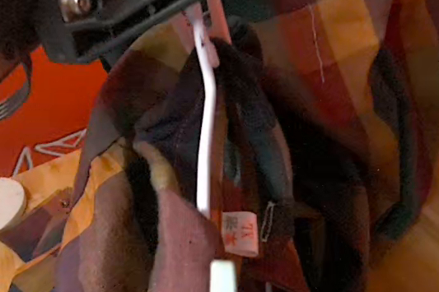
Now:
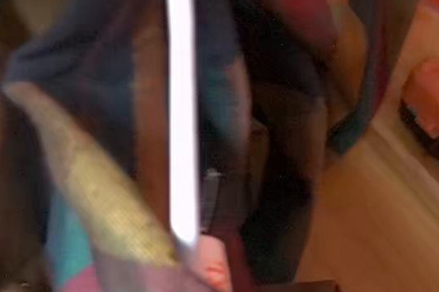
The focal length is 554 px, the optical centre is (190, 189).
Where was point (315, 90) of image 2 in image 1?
[355, 180]
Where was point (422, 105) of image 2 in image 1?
out of view
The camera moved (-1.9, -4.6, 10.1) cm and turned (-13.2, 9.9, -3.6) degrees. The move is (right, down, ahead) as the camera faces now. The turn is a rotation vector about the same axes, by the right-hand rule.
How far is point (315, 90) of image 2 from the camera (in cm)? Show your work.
Match in image 1: (355, 180)
Lens distortion: small, but non-square pixels can throw off triangulation
Depth by eye ≈ 34.8 cm
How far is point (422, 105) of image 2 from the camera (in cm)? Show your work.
Match in image 1: out of view, so can't triangulate
Depth by eye ≈ 47.3 cm
